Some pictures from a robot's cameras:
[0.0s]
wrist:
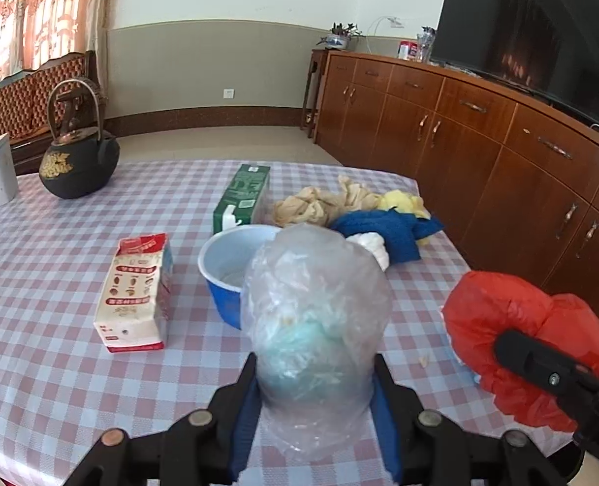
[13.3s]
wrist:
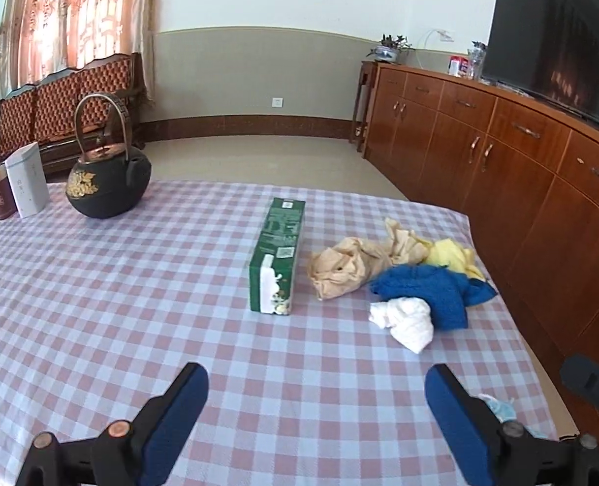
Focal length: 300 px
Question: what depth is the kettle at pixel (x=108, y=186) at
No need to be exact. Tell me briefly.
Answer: It's roughly 0.36 meters from the lens.

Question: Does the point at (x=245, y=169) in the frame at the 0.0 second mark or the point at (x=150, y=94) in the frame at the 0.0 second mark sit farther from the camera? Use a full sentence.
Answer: The point at (x=150, y=94) in the frame at the 0.0 second mark is the more distant one.

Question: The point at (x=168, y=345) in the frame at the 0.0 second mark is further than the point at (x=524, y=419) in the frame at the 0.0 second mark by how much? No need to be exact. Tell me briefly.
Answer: Around 0.11 meters deeper.

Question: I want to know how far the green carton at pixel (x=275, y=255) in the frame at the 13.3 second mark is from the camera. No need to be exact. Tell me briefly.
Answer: 0.26 meters.

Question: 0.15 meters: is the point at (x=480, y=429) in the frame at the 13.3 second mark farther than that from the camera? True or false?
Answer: False

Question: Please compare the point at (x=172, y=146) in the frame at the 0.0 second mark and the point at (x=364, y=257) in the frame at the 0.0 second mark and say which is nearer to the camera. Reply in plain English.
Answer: the point at (x=364, y=257) in the frame at the 0.0 second mark

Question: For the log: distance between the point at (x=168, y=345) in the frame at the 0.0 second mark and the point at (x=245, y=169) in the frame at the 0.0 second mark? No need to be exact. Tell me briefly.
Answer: Roughly 0.23 meters.

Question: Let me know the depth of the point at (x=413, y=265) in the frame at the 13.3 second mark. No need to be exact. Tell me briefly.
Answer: It's roughly 0.29 meters from the lens.

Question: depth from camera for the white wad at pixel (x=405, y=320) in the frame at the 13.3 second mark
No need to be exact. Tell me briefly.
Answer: Somewhere near 0.23 meters.

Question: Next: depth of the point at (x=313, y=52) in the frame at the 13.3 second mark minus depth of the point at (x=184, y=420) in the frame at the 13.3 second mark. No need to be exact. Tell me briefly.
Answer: It's 2.10 meters farther away.

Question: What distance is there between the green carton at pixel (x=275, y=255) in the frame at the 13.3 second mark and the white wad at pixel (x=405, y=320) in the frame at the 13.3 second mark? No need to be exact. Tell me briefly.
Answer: roughly 0.12 meters

